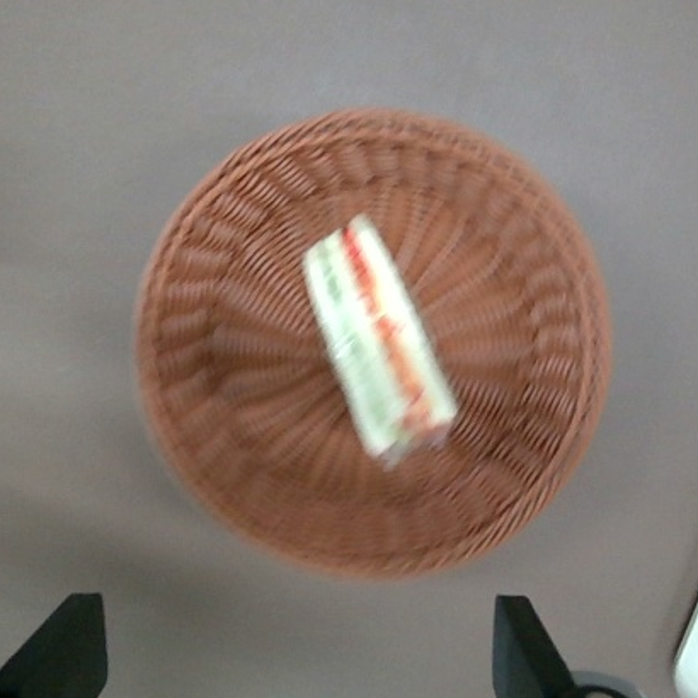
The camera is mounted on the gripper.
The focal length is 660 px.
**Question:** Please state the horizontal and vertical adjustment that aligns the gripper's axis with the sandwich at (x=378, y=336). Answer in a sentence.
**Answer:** The in-plane displacement from the gripper axis to the sandwich at (x=378, y=336) amounts to 2.7 cm right and 4.9 cm up.

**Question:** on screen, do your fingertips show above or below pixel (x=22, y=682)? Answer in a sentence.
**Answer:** The fingertips appear above pixel (x=22, y=682) in the picture.

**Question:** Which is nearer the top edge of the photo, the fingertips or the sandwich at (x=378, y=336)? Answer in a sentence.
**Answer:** The sandwich at (x=378, y=336) is nearer the top of the photo than the fingertips.

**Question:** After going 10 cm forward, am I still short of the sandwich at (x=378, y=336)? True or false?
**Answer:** true

